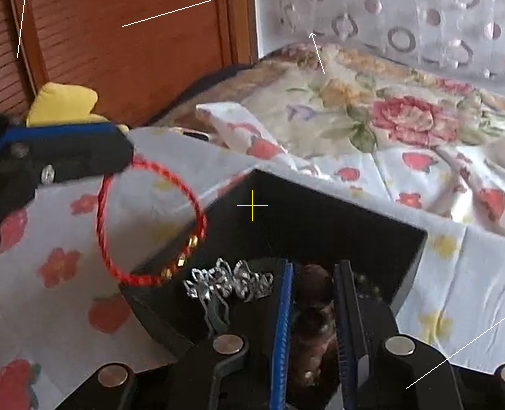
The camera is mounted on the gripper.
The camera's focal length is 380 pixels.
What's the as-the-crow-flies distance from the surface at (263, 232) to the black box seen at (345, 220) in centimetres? 6.9 centimetres.
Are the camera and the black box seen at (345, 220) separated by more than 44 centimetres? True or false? False.
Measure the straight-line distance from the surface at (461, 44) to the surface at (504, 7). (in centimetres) 31.5 centimetres.
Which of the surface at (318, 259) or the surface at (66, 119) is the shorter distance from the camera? The surface at (318, 259).
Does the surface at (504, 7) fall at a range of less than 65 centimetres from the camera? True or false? False.
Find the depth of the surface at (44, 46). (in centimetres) 71.7 centimetres.
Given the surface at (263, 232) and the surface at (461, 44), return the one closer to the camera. The surface at (263, 232).
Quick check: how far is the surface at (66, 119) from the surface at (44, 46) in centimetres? 26.7 centimetres.
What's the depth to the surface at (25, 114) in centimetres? 76.0 centimetres.
